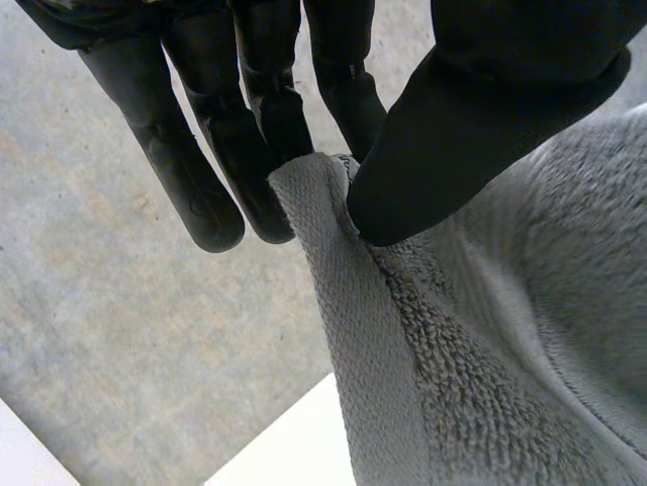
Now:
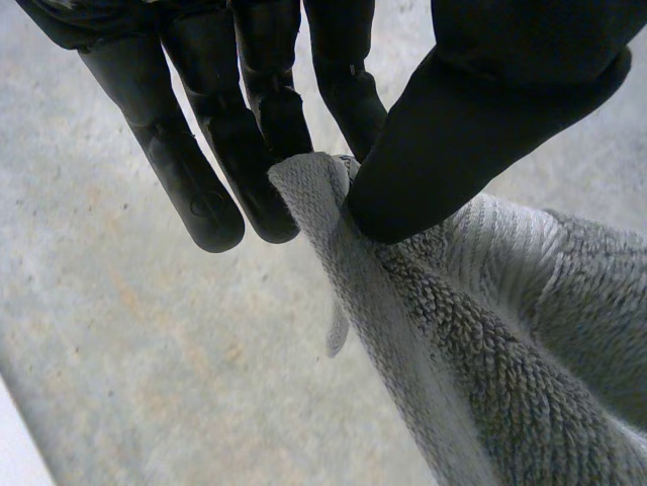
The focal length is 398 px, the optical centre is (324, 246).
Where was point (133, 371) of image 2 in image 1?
[24, 223]
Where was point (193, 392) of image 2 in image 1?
[99, 243]
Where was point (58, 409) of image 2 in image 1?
out of view
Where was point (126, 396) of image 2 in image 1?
[20, 250]
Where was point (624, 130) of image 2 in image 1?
out of view
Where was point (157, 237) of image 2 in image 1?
[30, 68]
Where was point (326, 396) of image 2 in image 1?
[245, 243]
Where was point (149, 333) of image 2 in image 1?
[37, 182]
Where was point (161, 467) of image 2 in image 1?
[72, 319]
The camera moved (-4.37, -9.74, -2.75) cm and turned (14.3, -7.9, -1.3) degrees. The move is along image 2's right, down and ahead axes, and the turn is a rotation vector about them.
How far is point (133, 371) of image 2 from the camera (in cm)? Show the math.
Match in image 1: (24, 223)
Lens distortion: small
Without the rotation = (24, 223) rotated by (-14.3, 7.9, 1.3) degrees = (99, 315)
Parallax in y = 315 - 371 = -56 px
Pixels from centre = 315 - 246 = 69 px
Depth = (focal length * move down - pixels from centre * move ahead) / parallax = (398 * (-9.74) - 69 * (-2.75)) / (-56) = (-3876.52 - (-189.75)) / (-56) = -3686.77 / (-56) = 65.8 cm
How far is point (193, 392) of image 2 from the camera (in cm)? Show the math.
Match in image 1: (99, 243)
Lens distortion: small
Without the rotation = (99, 243) rotated by (-14.3, 7.9, 1.3) degrees = (161, 337)
Parallax in y = 337 - 392 = -55 px
Pixels from centre = 337 - 246 = 91 px
Depth = (focal length * move down - pixels from centre * move ahead) / parallax = (398 * (-9.74) - 91 * (-2.75)) / (-55) = (-3876.52 - (-250.25)) / (-55) = -3626.27 / (-55) = 65.9 cm
